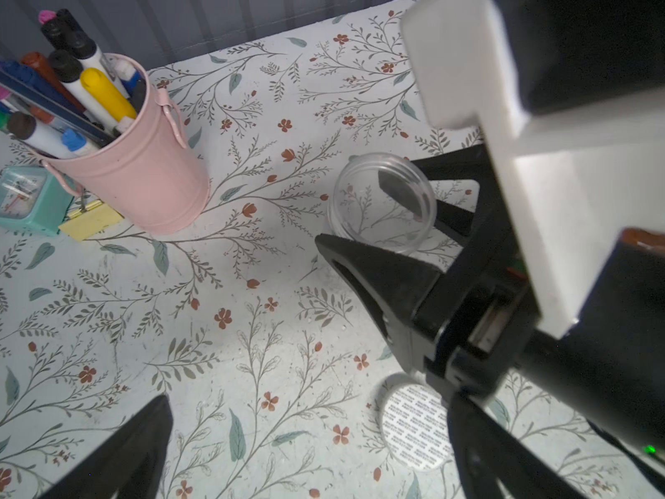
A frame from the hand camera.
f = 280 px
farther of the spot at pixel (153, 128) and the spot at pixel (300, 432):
The spot at pixel (300, 432).
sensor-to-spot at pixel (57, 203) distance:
26.6 centimeters.
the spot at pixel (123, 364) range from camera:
23.6 centimeters.
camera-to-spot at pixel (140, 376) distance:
23.4 centimeters.
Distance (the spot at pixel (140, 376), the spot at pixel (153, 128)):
19.8 centimeters.
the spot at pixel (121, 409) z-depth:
22.6 centimeters.
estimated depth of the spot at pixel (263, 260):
27.1 centimeters.
